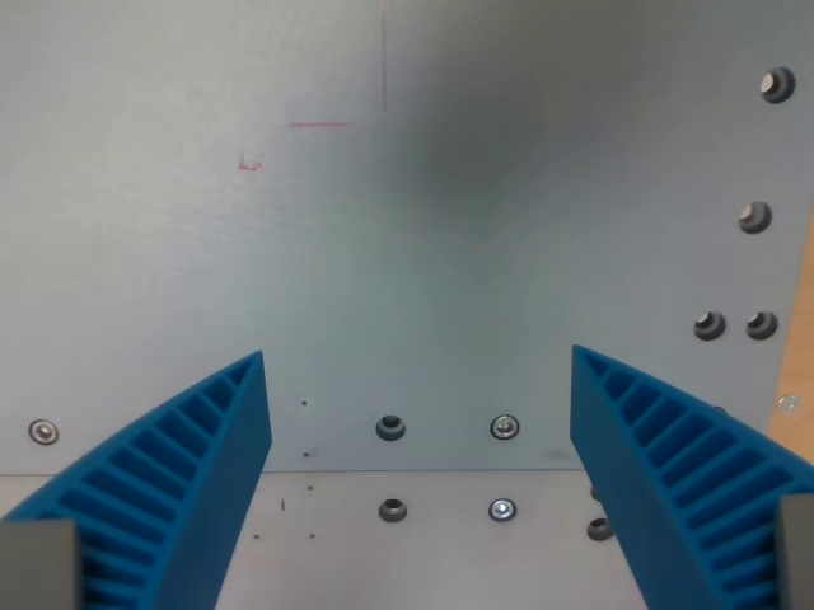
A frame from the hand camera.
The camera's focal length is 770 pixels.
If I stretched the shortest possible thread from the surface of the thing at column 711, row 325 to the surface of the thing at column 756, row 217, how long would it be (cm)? About 4.8 centimeters.
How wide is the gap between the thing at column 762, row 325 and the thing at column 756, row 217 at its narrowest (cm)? About 4.9 centimeters.
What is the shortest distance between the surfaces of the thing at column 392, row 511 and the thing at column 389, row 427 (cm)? About 4.4 centimeters.
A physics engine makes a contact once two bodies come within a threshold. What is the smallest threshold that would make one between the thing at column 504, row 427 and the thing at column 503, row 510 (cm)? About 4.5 centimeters.
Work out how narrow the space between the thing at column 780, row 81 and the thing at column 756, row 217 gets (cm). About 5.3 centimeters.
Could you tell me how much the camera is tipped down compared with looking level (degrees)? About 69 deg.
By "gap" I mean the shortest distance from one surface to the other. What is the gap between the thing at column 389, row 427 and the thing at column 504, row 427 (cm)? About 5.3 centimeters.
